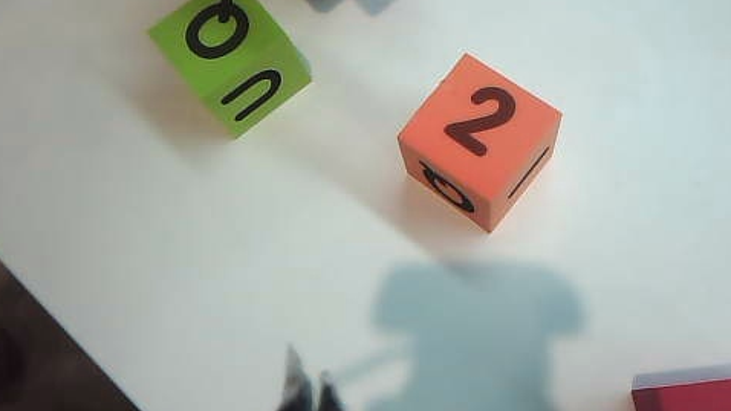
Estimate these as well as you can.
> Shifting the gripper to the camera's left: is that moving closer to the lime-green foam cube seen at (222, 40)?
yes
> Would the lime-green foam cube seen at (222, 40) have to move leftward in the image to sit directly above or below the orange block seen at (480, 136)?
no
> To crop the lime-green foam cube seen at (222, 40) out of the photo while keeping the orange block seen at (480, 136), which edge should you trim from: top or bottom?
top
